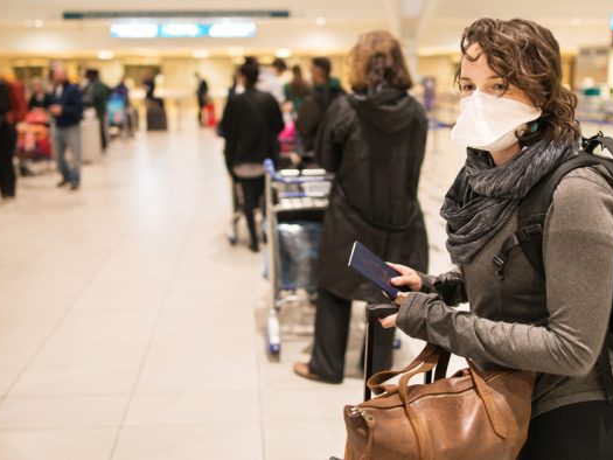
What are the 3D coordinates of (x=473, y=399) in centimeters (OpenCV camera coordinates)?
(31, 32, 126)

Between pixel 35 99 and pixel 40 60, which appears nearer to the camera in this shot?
pixel 35 99

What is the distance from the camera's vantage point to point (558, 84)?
4.28 feet

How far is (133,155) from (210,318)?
10.5 meters

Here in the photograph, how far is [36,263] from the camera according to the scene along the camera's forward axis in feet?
20.3

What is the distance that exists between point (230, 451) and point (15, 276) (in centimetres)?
349

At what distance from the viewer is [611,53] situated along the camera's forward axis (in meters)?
12.0

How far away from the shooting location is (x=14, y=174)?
9.34 m

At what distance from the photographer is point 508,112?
4.33 feet

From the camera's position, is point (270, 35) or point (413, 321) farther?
point (270, 35)

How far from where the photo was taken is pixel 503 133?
1.33 meters

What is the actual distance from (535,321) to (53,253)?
589 centimetres

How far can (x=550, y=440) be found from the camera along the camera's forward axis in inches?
53.5

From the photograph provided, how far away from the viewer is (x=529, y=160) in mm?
1276

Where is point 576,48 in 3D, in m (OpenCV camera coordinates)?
(8.61, -5.80, 21.31)

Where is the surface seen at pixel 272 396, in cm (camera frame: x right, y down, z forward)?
(-17, 86, 354)

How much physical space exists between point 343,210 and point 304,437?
3.68 feet

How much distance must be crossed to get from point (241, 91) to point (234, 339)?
270 cm

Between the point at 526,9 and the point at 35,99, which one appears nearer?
the point at 35,99

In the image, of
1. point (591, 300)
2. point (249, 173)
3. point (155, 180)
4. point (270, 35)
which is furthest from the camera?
point (270, 35)

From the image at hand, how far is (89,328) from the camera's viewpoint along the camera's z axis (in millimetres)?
4571

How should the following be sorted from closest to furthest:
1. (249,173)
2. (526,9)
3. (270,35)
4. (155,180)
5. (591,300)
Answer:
(591,300) → (249,173) → (155,180) → (526,9) → (270,35)

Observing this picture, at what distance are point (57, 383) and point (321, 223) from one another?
176cm
